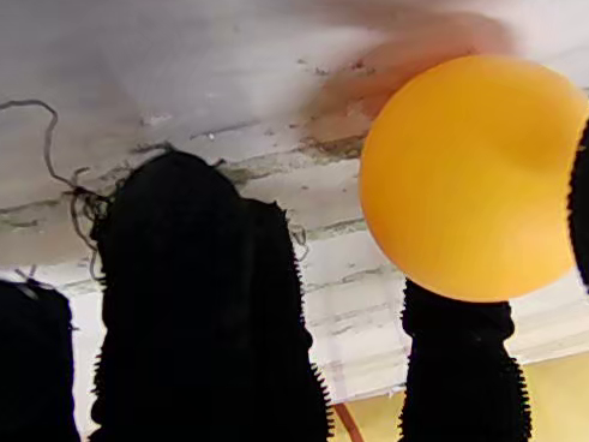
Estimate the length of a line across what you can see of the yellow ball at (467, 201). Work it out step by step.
Real size ≈ 3.7 cm
Edges: (457, 298), (484, 57)
Size in pixels = sqrt((484 - 457)^2 + (298 - 57)^2) = 243 px
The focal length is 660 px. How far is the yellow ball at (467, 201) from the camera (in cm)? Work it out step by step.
Distance from the camera = focal length * real size / size in pixels = 660 * 3.7 / 243 = 10.0 cm
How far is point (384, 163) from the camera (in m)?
0.102
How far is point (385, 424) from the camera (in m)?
0.577
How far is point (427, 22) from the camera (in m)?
0.099
